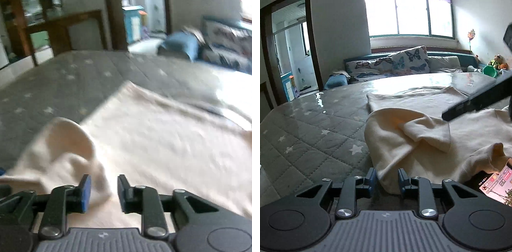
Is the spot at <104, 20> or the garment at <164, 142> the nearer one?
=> the garment at <164, 142>
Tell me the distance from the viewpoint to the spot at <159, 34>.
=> 382cm
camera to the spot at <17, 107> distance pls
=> 37cm
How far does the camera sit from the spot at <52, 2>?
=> 249cm
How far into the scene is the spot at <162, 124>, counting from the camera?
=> 28cm
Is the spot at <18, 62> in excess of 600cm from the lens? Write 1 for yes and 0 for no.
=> 0
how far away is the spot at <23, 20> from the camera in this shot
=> 316cm
